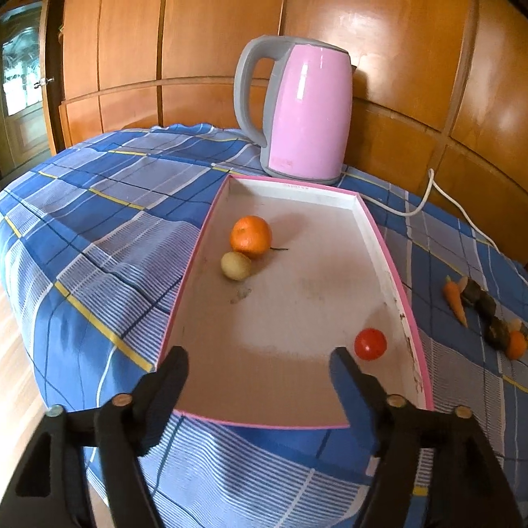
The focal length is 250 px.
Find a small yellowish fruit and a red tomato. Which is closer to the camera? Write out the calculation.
Small yellowish fruit: pixel (236, 265), depth ≈ 21.2 cm
Red tomato: pixel (369, 341), depth ≈ 17.0 cm
Compare the depths: 17.0 < 21.2
Closer to the camera: red tomato
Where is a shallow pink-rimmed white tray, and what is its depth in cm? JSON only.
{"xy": [258, 340], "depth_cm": 18.9}
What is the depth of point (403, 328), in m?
0.186
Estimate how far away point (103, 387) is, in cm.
15.9
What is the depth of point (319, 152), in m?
0.336
